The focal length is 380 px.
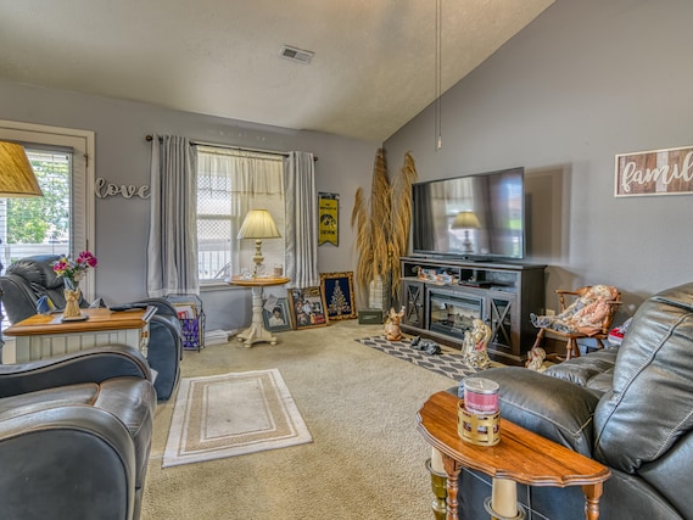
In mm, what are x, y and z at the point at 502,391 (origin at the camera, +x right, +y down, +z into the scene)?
(476, 403, 1190)

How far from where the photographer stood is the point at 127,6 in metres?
2.69

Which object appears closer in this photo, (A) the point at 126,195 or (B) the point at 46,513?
(B) the point at 46,513

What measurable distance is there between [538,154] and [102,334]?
3862 millimetres

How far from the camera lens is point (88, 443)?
947 millimetres

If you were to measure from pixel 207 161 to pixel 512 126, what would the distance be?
3227 millimetres

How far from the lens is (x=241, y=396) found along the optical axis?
2699 millimetres

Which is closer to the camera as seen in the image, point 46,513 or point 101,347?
point 46,513

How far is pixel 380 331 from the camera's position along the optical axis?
4.61 metres

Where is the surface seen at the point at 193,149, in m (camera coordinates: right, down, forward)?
(-1.63, -1.17, 4.02)

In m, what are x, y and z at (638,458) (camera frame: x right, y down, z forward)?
(0.67, 0.46, 0.90)

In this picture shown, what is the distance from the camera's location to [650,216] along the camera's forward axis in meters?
3.03

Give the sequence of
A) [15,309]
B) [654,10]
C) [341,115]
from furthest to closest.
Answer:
[341,115] → [654,10] → [15,309]

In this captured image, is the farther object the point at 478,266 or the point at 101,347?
the point at 478,266

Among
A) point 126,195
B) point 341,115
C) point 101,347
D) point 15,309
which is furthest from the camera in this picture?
point 341,115

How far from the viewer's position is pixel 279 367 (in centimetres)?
332

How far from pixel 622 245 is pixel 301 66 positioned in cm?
322

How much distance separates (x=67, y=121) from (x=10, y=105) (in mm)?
405

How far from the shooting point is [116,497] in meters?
0.97

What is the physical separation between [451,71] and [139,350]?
4.04m

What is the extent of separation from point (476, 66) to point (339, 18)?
70.6 inches

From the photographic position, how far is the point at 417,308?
14.5 ft

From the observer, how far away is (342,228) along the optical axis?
519cm
